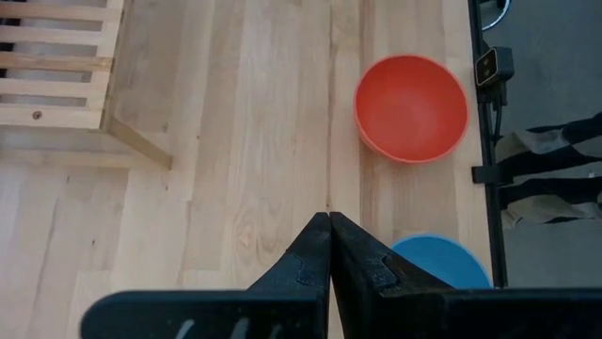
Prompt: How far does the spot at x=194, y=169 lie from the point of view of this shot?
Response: 433 millimetres or so.

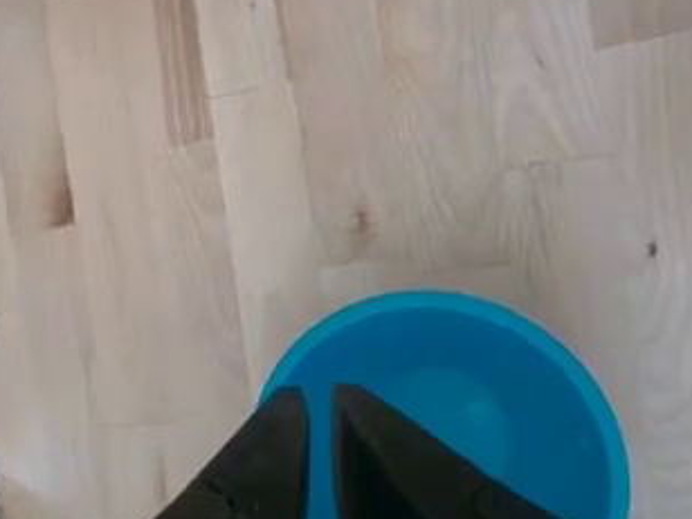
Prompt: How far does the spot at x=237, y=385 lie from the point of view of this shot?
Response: 389 millimetres or so.

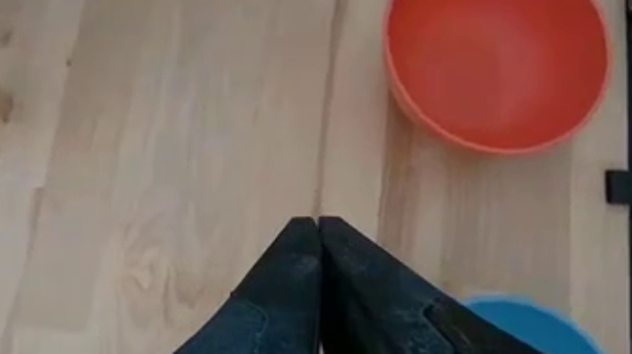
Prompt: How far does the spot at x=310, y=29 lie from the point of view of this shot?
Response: 457 millimetres or so.

